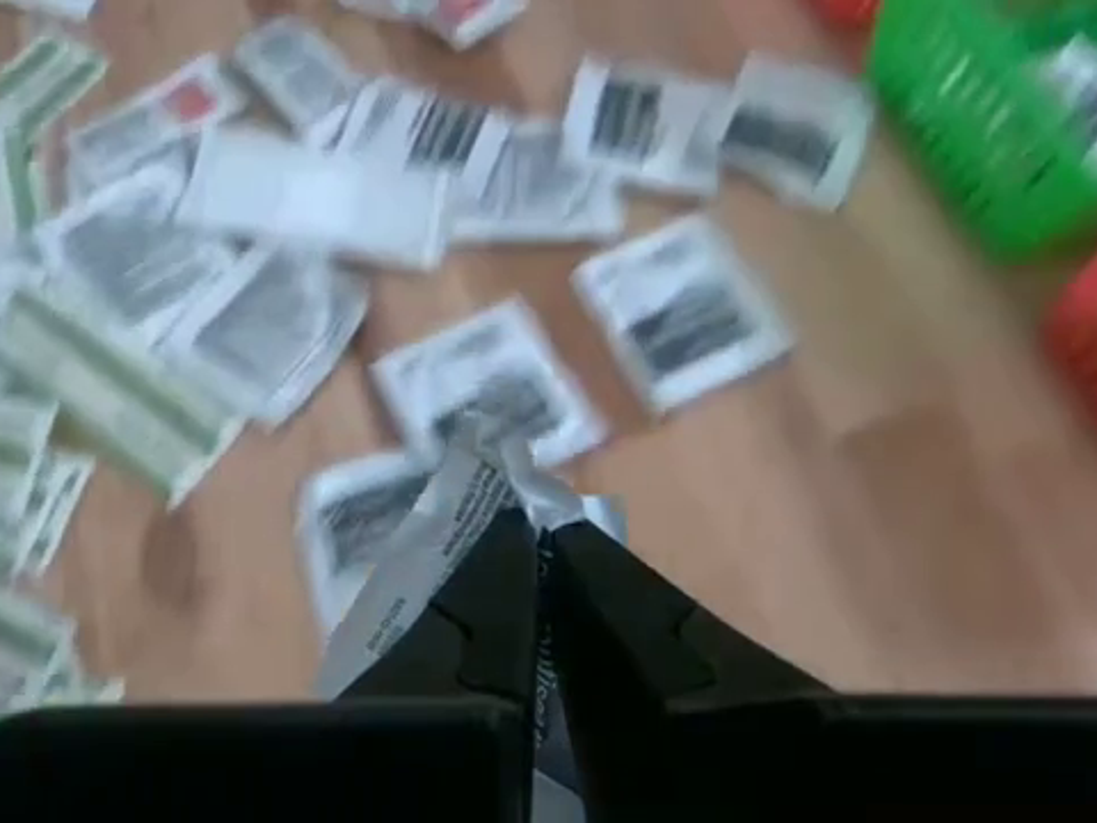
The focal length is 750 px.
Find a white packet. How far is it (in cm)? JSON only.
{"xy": [675, 298], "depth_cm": 23.9}
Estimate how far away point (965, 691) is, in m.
0.197
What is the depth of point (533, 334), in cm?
23.5
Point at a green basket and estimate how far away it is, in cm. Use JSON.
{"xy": [999, 145], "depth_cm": 22.1}
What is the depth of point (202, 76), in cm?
27.4
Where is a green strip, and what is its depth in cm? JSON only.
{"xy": [39, 53], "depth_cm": 28.0}
